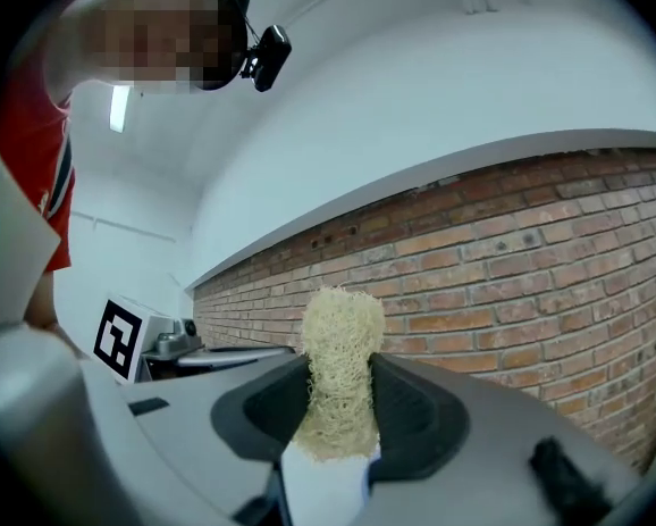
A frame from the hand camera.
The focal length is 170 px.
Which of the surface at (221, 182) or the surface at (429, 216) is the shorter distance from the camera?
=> surface at (429, 216)
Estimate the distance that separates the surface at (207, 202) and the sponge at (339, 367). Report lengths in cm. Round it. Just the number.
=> 254
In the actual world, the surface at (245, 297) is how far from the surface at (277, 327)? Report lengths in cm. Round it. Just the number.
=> 41
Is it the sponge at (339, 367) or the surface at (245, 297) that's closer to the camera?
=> sponge at (339, 367)
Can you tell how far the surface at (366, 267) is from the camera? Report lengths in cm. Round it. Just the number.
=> 58
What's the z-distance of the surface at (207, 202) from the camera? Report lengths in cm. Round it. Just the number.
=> 191
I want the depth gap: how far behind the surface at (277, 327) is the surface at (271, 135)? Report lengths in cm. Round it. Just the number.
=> 26
